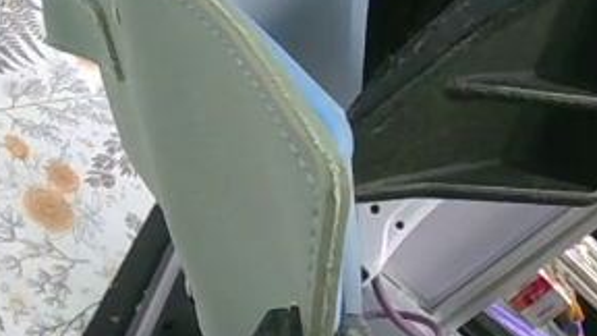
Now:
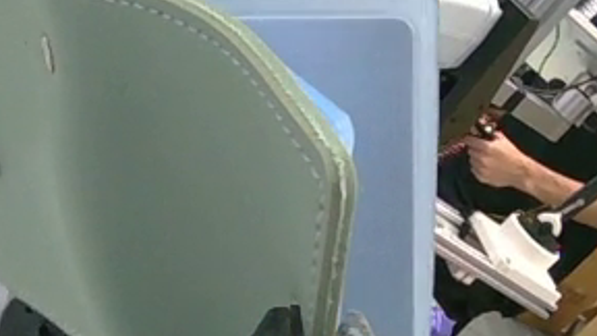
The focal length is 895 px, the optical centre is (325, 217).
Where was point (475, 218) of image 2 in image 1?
out of view
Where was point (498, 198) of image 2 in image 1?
out of view
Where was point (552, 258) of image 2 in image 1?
out of view
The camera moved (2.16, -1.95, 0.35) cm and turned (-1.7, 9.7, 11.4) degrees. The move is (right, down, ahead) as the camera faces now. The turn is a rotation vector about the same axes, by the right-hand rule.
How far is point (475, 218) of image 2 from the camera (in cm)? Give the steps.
Match in image 1: out of view, so can't triangulate
Depth by eye ≈ 156.7 cm
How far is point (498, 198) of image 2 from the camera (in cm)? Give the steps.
Match in image 1: out of view, so can't triangulate
Depth by eye ≈ 160.3 cm
